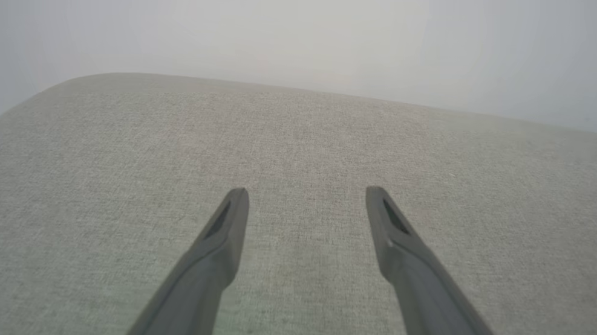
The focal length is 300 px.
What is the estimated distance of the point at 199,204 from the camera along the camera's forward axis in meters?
0.21

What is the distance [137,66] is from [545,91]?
30.84 inches

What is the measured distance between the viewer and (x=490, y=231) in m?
0.20

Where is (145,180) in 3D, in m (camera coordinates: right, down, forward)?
(-0.117, 0.009, 0.228)

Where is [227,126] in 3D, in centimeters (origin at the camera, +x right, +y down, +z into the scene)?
(-7.1, -4.1, 29.2)

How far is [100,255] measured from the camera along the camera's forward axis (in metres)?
0.18

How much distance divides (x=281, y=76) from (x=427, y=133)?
32.8 cm

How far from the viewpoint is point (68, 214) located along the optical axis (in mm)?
202

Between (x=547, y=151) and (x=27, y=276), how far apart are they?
1.436ft

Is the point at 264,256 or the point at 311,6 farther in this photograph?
the point at 311,6

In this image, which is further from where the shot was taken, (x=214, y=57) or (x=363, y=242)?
(x=214, y=57)

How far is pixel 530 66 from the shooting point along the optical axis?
50.2 cm

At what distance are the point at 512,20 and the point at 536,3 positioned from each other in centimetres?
4.1

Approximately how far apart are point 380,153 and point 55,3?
608mm

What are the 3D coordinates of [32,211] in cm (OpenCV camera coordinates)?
(-18.1, 3.0, 20.3)

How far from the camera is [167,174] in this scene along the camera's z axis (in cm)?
23.4

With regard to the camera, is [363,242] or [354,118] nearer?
[363,242]

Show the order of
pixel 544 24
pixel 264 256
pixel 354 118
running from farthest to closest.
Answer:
1. pixel 544 24
2. pixel 354 118
3. pixel 264 256

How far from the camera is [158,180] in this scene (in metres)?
0.23

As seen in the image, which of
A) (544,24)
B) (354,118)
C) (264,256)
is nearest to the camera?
(264,256)

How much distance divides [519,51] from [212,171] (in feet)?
1.86

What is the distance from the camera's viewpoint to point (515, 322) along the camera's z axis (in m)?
0.16

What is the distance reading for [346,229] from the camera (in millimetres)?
198
